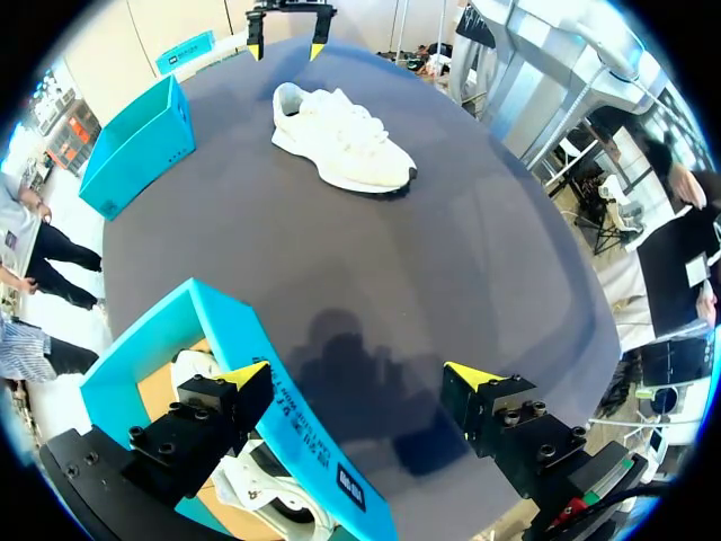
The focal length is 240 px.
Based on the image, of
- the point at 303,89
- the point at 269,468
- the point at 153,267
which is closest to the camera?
the point at 269,468

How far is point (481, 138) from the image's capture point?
0.440 metres

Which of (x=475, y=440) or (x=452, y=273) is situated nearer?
(x=475, y=440)

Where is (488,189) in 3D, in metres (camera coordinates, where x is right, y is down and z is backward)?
(0.252, -0.167, -0.392)

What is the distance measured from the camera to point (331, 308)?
31.6 cm

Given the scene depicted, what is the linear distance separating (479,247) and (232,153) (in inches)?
19.65

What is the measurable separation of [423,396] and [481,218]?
1.006 ft

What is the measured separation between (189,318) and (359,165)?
0.293 m

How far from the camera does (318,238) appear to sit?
1.126 ft

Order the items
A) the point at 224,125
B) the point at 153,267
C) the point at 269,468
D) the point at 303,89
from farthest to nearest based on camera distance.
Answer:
the point at 303,89 → the point at 224,125 → the point at 153,267 → the point at 269,468

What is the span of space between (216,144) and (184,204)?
0.161 metres

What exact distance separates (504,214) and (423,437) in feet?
1.320

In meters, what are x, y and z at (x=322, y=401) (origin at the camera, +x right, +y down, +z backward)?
(-0.047, 0.164, -0.279)

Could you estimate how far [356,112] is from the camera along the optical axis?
301 mm

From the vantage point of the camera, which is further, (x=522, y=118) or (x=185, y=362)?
(x=522, y=118)

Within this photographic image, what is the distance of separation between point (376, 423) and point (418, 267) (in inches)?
8.91

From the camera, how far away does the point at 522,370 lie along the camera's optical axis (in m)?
0.299

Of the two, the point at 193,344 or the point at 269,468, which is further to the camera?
the point at 193,344

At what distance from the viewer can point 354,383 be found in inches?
11.34

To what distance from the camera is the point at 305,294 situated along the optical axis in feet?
1.046

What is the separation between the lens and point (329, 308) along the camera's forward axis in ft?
1.035

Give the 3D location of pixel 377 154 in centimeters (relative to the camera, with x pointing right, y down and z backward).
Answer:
(2.8, -17.4, -31.1)

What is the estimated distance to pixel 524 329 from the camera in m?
0.318
